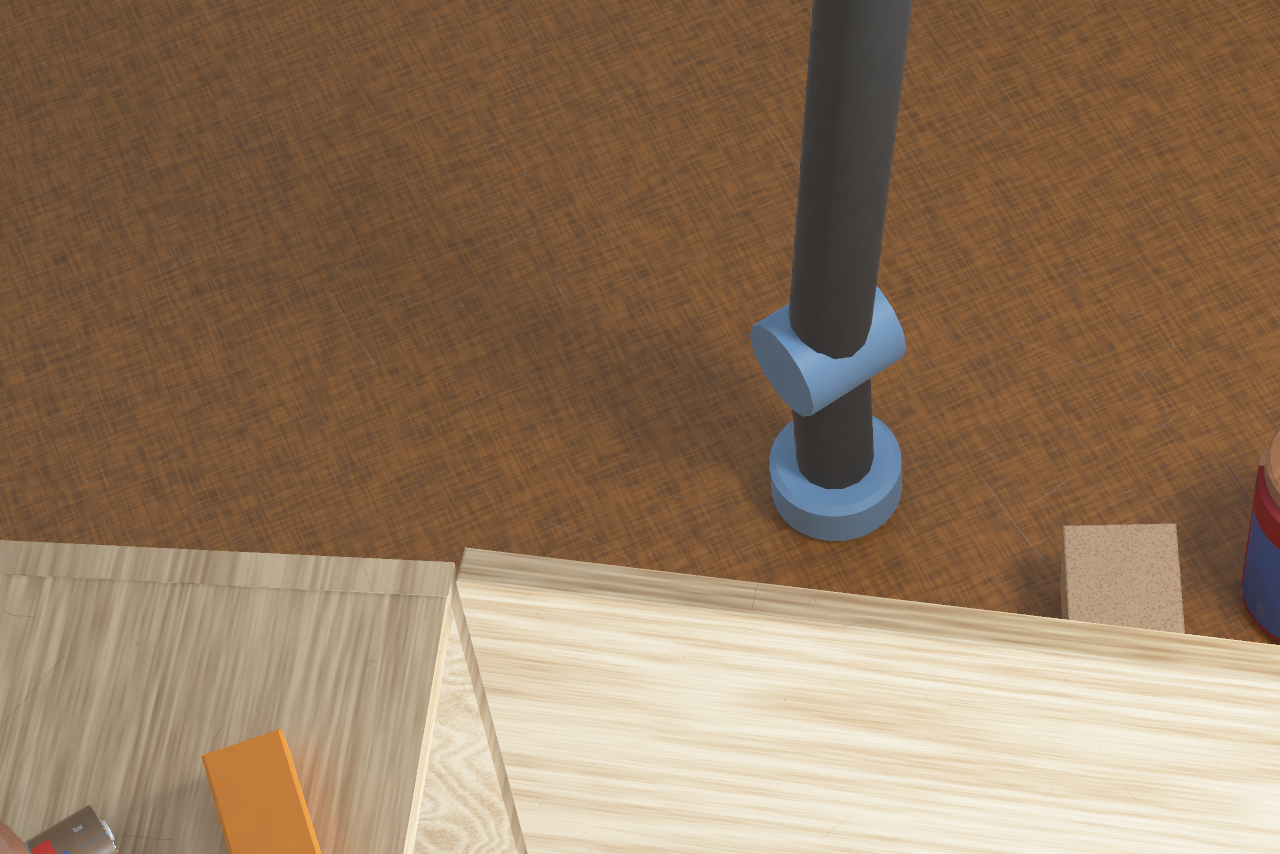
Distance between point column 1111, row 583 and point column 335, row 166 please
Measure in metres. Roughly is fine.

0.6 m

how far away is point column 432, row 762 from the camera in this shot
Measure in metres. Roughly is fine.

1.1 m

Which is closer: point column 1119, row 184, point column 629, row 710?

point column 629, row 710

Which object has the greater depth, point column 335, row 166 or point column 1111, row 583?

point column 335, row 166

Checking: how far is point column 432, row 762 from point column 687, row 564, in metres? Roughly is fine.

0.7 m

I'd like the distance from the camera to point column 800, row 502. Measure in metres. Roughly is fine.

1.8 m

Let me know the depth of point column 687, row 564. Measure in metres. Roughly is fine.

1.8 m

